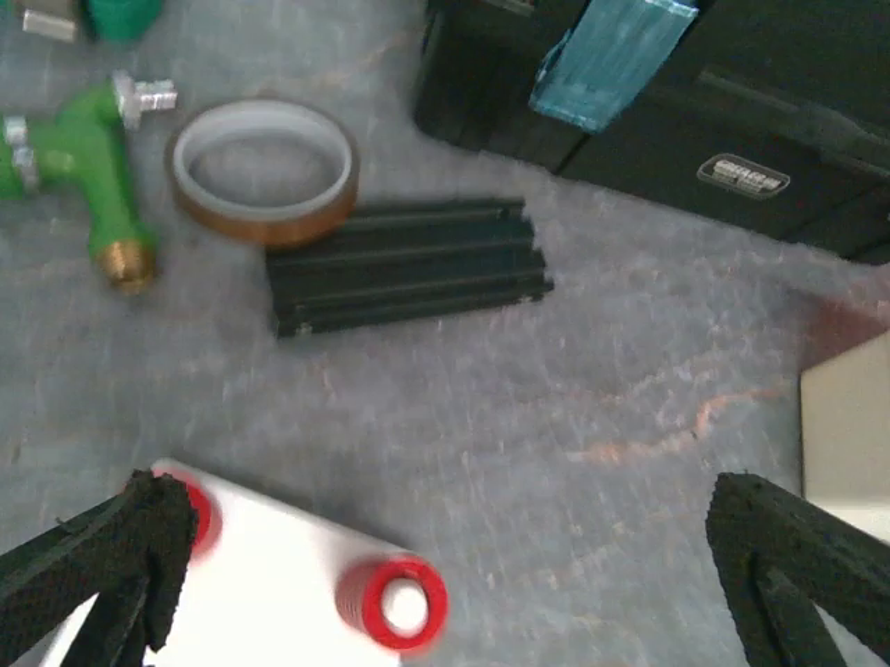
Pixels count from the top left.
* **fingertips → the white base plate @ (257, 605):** 156mm
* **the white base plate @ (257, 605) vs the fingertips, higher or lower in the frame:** lower
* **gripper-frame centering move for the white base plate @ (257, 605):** left 78mm and down 113mm
